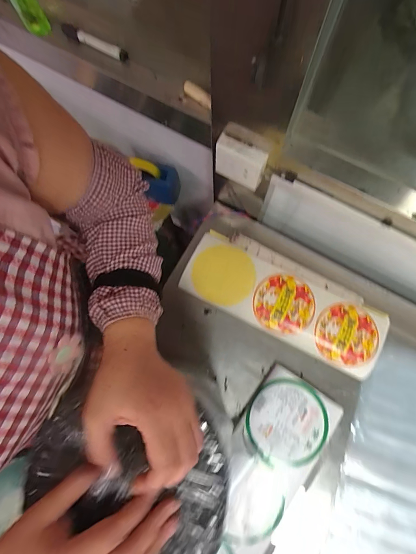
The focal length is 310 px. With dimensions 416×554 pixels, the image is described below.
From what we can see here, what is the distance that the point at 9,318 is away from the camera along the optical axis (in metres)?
0.237

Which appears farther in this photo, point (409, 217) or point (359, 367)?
point (359, 367)

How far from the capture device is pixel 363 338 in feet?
2.155

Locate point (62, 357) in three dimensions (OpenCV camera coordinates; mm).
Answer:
(-135, 75, 286)

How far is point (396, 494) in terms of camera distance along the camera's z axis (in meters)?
0.626

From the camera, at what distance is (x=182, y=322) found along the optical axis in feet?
2.357

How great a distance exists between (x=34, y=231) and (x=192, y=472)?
269 mm

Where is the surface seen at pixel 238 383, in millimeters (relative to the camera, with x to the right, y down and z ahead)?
(66, 235, 680)

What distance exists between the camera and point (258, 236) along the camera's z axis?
31.15 inches

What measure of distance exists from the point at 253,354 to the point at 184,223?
0.692 m

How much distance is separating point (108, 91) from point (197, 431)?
0.627 metres

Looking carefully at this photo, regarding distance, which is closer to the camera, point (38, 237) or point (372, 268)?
point (38, 237)

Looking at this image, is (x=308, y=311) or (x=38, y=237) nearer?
(x=38, y=237)

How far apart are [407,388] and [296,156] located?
548mm

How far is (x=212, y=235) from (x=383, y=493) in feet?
2.135

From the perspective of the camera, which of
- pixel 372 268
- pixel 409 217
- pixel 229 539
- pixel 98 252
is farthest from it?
pixel 372 268

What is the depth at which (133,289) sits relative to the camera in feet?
1.078

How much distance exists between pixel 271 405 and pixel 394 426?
27.3cm

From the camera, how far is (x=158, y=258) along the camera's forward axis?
0.382 m

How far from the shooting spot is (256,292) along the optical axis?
689mm

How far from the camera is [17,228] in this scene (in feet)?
0.799

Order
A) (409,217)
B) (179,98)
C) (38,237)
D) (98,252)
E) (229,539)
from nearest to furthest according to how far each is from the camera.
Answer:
(38,237) → (98,252) → (409,217) → (179,98) → (229,539)

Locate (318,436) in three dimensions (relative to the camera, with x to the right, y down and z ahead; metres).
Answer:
(0.225, 0.323, 0.627)
